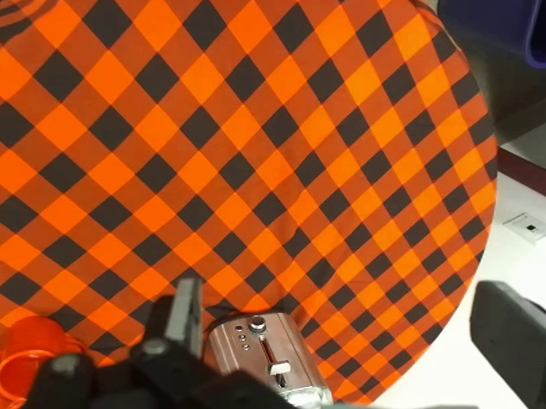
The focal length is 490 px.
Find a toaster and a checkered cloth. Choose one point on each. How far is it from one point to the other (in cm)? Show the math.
Toaster: pixel (255, 344), depth ≈ 75.3 cm
Checkered cloth: pixel (239, 143), depth ≈ 65.7 cm
Difference in the image plane ≈ 29.0 cm
Depth difference = 75.3 - 65.7 = 9.6 cm
Distance = √(difference in the image plane² + depth difference²) = √(29.0² + 9.6²) = 30.5 cm
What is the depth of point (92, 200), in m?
0.641
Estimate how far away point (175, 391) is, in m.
0.101
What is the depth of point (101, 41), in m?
0.548
